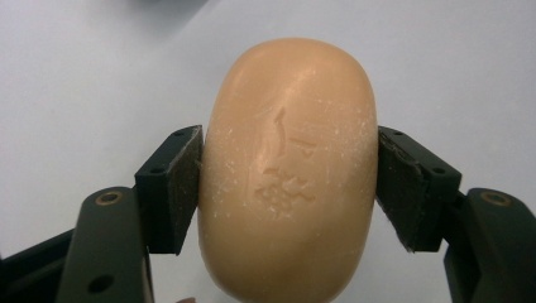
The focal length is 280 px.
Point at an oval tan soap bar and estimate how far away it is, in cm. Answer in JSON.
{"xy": [287, 190], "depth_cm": 7.9}
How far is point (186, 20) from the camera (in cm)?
21.4
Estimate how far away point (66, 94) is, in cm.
20.3
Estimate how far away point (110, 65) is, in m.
0.208
